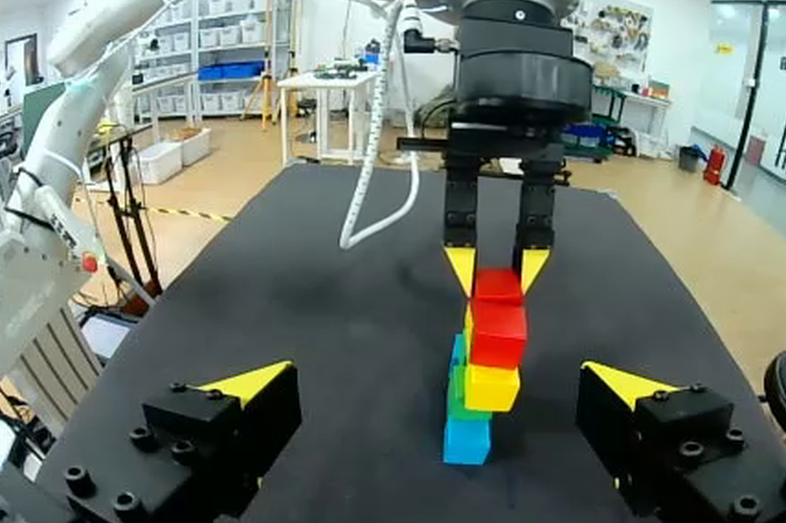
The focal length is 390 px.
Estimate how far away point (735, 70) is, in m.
3.338
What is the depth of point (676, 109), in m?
4.192
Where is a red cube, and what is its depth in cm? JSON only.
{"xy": [500, 323], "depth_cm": 22.8}
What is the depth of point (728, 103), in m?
3.553
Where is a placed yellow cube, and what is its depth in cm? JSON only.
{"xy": [491, 388], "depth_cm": 22.5}
